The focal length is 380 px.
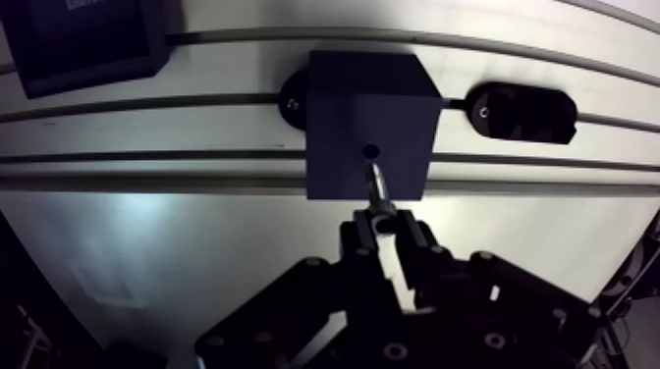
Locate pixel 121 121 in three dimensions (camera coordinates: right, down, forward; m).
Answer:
(-0.161, -0.056, 0.279)

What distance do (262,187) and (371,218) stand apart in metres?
0.16

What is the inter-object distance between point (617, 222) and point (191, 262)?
485 mm

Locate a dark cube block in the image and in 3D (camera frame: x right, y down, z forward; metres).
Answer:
(368, 123), at (0.029, -0.036, 0.204)

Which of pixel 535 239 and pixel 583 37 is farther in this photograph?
pixel 535 239

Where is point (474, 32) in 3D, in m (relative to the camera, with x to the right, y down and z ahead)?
(0.111, -0.109, 0.231)

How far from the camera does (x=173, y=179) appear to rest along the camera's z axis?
1.043 feet

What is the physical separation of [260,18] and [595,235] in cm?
41.5

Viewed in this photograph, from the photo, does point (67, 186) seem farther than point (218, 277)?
No

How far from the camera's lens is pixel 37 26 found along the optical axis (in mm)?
214

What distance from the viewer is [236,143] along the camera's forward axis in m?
0.29

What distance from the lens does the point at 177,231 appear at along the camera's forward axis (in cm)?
34.6

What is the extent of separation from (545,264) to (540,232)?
6.5cm

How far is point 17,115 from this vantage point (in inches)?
10.83

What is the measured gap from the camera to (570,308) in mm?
96

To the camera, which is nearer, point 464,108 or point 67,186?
point 464,108

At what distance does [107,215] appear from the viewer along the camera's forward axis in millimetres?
334

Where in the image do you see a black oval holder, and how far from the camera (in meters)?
(519, 112), 0.240 meters

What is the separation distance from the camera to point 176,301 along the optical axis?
0.42 m
